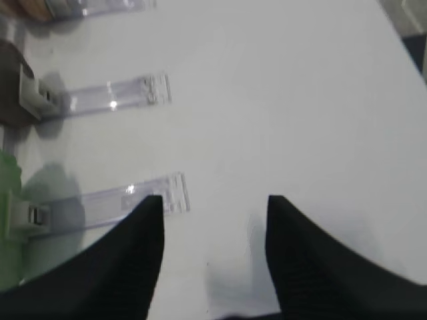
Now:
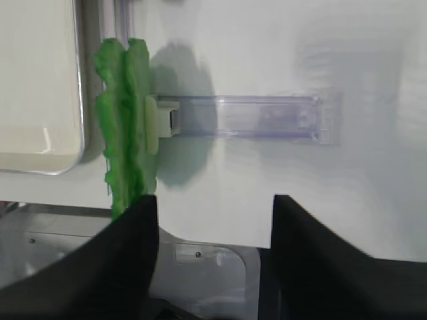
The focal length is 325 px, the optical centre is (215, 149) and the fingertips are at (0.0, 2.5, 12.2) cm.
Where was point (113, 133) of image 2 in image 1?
out of view
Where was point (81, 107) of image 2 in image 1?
out of view
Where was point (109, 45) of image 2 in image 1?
out of view
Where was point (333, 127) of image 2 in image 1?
[182, 199]
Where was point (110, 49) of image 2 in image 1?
out of view
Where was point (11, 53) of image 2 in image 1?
out of view
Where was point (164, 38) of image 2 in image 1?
[41, 162]
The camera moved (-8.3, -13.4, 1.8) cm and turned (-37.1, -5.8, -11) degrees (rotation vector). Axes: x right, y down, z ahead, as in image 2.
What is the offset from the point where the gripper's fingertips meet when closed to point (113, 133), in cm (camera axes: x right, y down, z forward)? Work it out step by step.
Same point in image 1: out of view, so can't triangulate
Depth by eye ≈ 16.6 cm
Right of the camera = (x - centre x) × depth / focal length = (113 - 215) × 16.6 / 325 = -5.2 cm
Down from the camera = (y - centre y) × depth / focal length = (133 - 149) × 16.6 / 325 = -0.8 cm
From the fingertips = (right, down, depth) - fingertips = (-5.2, -0.8, 16.6) - (0.0, 2.5, 12.2) = (-5.2, -3.3, 4.4) cm
Between the fingers? no
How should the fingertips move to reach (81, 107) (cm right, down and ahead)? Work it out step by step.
Same point in image 1: out of view, so can't triangulate
Depth by eye ≈ 25.8 cm
Right of the camera = (x - centre x) × depth / focal length = (81 - 215) × 25.8 / 325 = -10.6 cm
Down from the camera = (y - centre y) × depth / focal length = (107 - 149) × 25.8 / 325 = -3.3 cm
From the fingertips = (right, down, depth) - fingertips = (-10.6, -3.3, 25.8) - (0.0, 2.5, 12.2) = (-10.6, -5.8, 13.6) cm
Between the fingers? no
